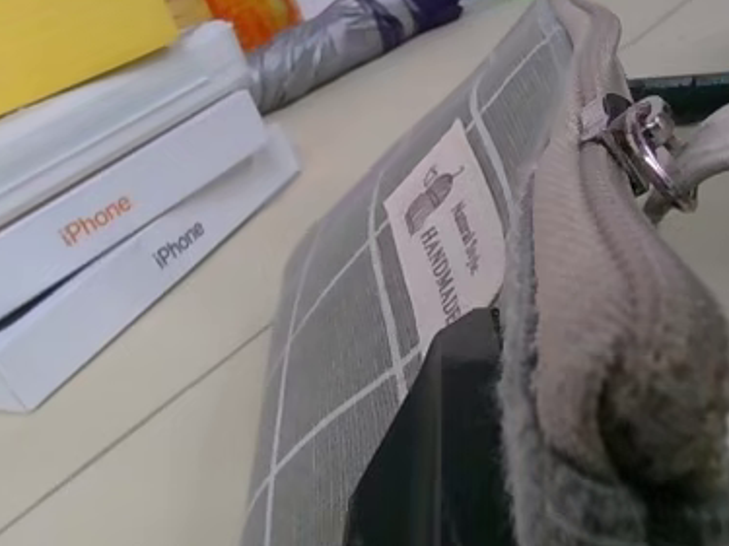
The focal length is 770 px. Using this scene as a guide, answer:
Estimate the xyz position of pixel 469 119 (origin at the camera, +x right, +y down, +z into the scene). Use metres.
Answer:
(0.022, -0.032, 0.159)

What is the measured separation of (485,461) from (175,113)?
11.51 inches

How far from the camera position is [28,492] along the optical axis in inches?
9.13

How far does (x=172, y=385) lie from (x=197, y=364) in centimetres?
1.1

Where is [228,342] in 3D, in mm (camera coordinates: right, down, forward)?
(-46, 24, 269)

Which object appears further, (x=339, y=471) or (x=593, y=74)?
(x=339, y=471)

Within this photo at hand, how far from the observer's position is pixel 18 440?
0.264m

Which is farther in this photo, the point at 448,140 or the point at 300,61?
the point at 300,61

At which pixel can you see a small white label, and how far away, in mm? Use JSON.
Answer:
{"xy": [446, 236], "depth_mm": 144}

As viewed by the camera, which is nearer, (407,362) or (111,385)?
(407,362)

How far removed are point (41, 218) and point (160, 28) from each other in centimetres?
9.0

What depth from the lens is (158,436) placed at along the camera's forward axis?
0.233 meters

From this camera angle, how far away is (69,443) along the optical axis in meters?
0.249

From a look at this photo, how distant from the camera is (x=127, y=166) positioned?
31.7 cm

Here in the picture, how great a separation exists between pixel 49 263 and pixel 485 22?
36.4 centimetres

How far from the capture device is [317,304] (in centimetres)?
17.8

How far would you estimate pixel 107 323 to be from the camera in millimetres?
305

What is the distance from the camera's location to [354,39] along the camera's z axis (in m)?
0.536

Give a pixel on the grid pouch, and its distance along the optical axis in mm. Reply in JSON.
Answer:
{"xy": [383, 360], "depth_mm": 141}
